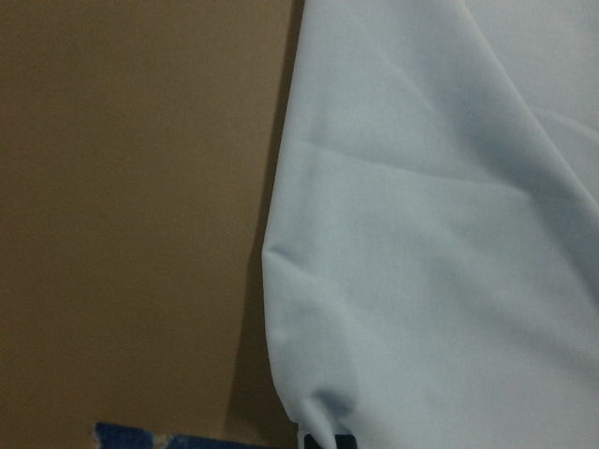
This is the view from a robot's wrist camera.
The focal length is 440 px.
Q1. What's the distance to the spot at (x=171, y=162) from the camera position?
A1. 16.2 cm

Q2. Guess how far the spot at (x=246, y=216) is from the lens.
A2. 16.9 cm

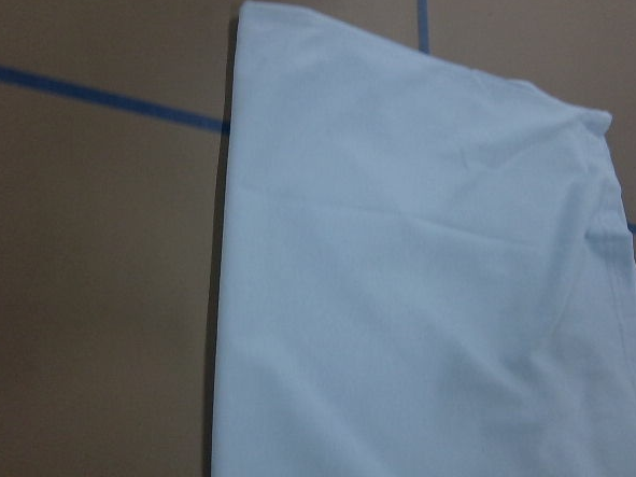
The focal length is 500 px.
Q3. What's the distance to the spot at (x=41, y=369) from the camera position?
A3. 24.6 cm

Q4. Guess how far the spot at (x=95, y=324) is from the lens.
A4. 26.2 cm

